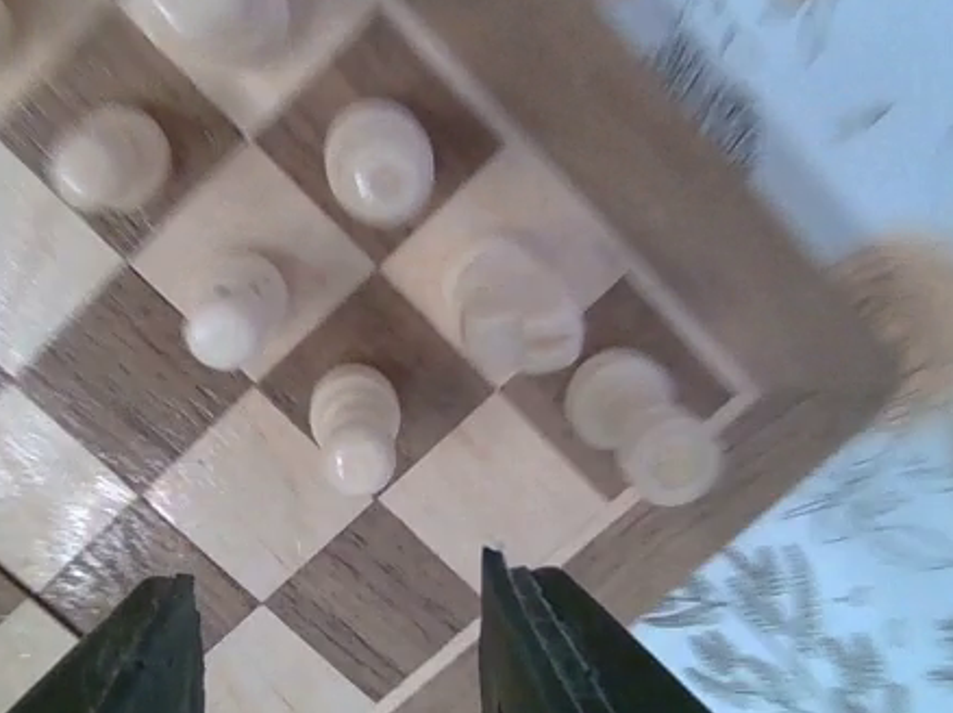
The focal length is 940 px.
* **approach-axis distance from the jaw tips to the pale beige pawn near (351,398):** 2.4 inches.
